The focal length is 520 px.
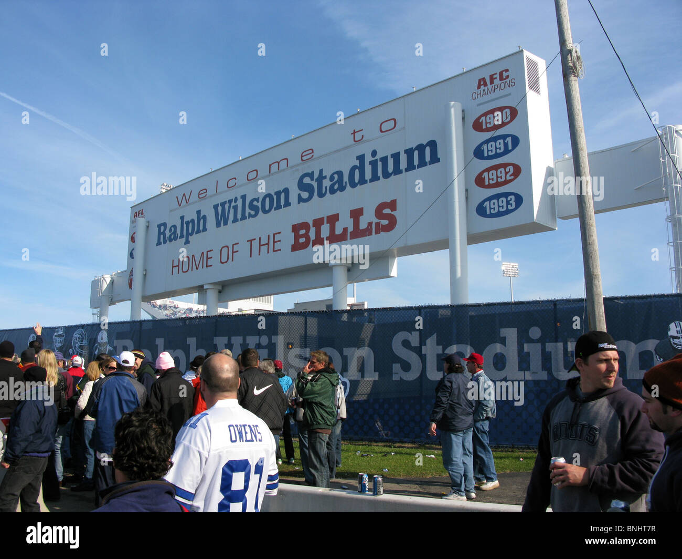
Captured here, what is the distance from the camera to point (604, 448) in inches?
110

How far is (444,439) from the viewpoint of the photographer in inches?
245

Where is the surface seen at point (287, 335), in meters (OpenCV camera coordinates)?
(-1.16, 1.23, 11.34)

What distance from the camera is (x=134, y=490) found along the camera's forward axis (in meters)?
2.10

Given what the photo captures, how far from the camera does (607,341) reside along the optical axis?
9.71 feet

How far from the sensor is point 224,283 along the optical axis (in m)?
22.1

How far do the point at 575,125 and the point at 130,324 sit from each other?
11.8 m

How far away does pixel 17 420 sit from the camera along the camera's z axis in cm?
505

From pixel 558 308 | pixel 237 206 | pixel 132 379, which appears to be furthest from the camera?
pixel 237 206

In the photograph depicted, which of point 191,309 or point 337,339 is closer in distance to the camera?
point 337,339

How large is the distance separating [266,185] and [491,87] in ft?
31.2

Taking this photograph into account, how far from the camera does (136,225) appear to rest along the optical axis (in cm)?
2652

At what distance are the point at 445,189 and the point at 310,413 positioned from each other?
9.85 m

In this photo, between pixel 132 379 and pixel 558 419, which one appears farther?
pixel 132 379

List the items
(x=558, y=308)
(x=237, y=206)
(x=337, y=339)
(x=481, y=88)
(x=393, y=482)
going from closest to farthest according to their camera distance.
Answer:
1. (x=393, y=482)
2. (x=558, y=308)
3. (x=337, y=339)
4. (x=481, y=88)
5. (x=237, y=206)

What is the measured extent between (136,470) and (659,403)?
222 cm

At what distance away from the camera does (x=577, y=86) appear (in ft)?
24.2

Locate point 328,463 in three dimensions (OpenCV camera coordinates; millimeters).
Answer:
(-164, 2338, 6633)

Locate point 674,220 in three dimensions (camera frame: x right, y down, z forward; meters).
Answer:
(7.89, -1.40, 12.31)

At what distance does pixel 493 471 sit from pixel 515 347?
2748mm

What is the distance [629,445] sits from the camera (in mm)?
2738

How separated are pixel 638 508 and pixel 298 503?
11.1 feet

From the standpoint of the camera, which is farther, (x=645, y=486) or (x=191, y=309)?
(x=191, y=309)
